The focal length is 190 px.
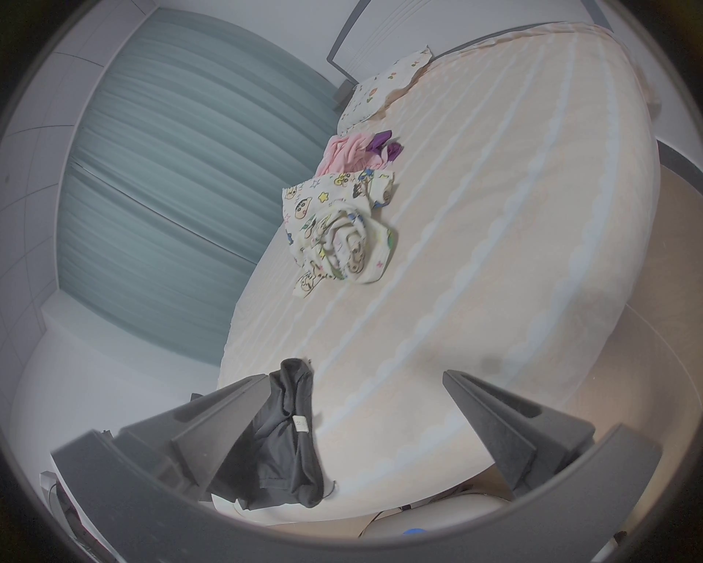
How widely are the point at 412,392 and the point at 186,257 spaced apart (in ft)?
6.629

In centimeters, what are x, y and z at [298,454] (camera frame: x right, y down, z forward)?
(-6.7, 21.8, 18.4)

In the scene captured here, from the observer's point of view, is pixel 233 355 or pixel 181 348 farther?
pixel 181 348

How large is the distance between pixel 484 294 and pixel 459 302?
0.89 inches

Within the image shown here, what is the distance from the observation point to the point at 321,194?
0.382m

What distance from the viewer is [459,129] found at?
23.8 centimetres

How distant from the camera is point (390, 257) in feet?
0.819

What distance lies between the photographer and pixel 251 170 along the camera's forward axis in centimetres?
128.0

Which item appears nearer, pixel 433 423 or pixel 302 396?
pixel 433 423

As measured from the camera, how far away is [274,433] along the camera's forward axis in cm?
23.6

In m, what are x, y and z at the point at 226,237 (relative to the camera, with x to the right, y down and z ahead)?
(-1.095, -0.389, 1.464)

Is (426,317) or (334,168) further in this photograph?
(334,168)

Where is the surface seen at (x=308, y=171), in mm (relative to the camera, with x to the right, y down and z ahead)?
(-357, -926, 1436)

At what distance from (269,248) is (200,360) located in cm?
204.3

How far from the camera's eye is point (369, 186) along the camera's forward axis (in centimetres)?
31.9

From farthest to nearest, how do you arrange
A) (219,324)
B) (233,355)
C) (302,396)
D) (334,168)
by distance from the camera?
(219,324), (233,355), (334,168), (302,396)

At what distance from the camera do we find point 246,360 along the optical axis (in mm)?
572

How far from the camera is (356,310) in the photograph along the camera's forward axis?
0.843 ft

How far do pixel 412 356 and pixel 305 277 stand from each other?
0.282 m

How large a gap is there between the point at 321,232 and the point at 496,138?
0.286 meters

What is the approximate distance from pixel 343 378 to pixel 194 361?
9.005ft

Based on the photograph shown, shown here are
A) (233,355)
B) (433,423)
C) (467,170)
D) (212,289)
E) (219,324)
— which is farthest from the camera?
(219,324)

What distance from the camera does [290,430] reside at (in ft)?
0.716
